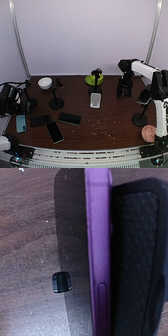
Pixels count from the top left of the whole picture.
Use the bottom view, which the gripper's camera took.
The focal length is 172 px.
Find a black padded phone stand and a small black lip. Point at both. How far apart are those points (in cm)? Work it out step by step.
Black padded phone stand: at (140, 270), depth: about 4.7 cm
Small black lip: at (62, 282), depth: about 12.4 cm
Offset across the image: about 4.1 cm
Depth offset = 12.4 - 4.7 = 7.7 cm
Distance = sqrt(offset across the image^2 + depth offset^2) = sqrt(4.1^2 + 7.7^2) = 8.7 cm
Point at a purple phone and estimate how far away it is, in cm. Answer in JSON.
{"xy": [98, 275], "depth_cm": 5.4}
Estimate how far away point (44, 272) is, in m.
0.145
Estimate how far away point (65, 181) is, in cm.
7.0
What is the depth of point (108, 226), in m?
0.050
